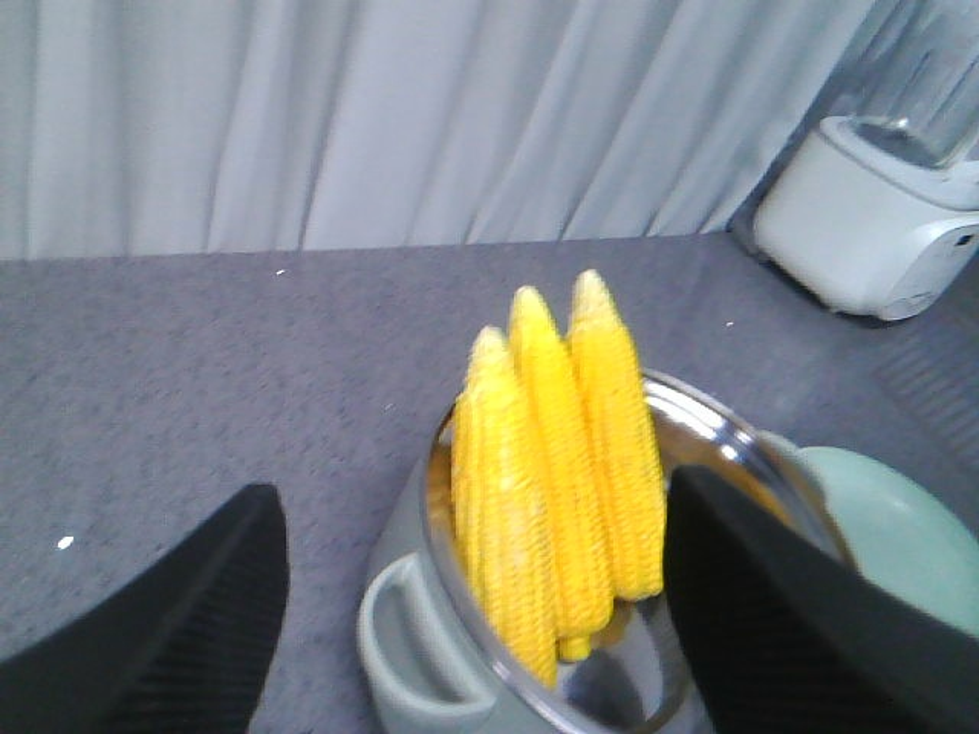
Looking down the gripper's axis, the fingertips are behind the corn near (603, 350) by 29 cm.
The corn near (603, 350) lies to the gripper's right.
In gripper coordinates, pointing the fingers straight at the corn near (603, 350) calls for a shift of 8 cm right and 9 cm down.
